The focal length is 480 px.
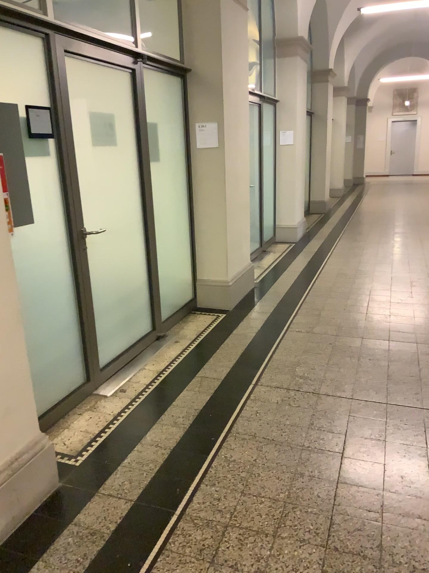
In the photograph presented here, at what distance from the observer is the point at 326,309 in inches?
178

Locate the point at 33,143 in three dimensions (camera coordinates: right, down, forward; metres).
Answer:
(-0.95, -0.72, 2.52)

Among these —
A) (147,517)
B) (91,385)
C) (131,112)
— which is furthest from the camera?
(131,112)

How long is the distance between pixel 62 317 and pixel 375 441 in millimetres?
1880

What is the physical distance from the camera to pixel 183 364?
350 cm

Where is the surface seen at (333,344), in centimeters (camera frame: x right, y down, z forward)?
(93, 50, 372)

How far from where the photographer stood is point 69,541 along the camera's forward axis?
1.92 meters

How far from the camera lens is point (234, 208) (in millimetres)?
4570

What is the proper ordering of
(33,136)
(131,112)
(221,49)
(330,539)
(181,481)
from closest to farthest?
1. (330,539)
2. (181,481)
3. (33,136)
4. (131,112)
5. (221,49)

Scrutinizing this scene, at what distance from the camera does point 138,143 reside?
3.54 metres

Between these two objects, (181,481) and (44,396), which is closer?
(181,481)

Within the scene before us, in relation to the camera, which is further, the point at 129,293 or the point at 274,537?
the point at 129,293

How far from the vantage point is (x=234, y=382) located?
3.19m

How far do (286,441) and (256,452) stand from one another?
18 cm

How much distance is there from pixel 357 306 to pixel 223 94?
2312 mm

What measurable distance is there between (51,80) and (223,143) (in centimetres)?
196

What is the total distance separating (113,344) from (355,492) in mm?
1933

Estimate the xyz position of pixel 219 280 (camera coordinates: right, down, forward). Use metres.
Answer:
(0.05, 0.00, 4.62)

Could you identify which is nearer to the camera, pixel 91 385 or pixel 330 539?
pixel 330 539

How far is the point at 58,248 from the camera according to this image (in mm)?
2762

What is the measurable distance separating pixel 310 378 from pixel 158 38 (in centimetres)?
324

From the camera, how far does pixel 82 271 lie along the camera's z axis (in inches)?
116

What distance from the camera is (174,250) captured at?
442 centimetres
